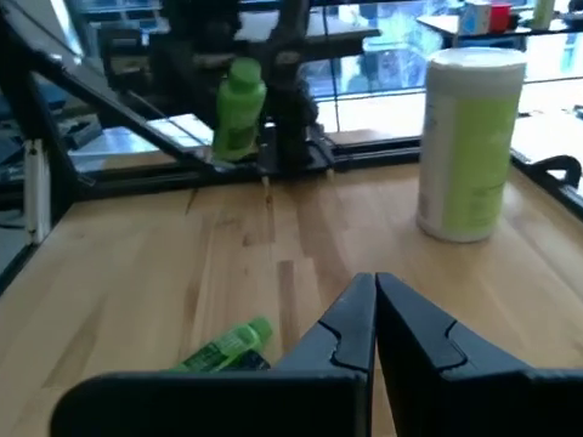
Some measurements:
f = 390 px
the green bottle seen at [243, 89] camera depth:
334 mm
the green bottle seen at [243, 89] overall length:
98 mm
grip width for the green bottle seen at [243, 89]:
36 mm
